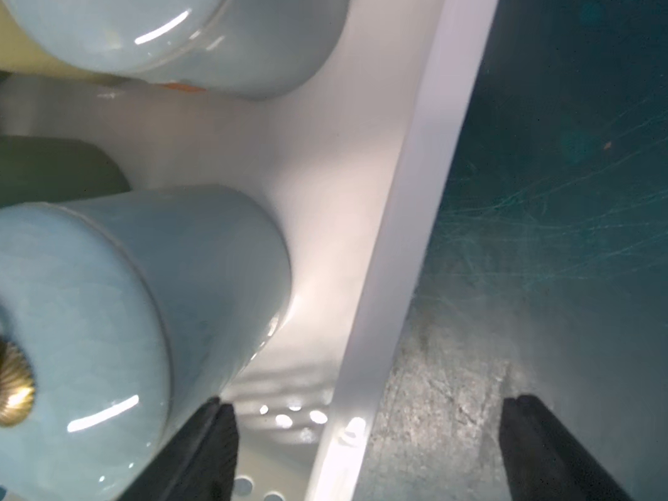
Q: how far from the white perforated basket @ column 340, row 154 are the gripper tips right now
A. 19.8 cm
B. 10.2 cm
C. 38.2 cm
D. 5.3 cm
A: B
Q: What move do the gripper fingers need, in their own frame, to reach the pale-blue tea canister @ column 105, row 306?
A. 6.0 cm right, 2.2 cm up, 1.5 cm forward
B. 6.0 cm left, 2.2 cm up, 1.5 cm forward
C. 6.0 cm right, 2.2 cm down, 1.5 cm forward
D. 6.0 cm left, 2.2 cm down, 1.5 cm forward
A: B
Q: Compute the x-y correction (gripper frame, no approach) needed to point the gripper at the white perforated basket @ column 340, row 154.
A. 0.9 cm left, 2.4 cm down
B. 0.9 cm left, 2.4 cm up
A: B
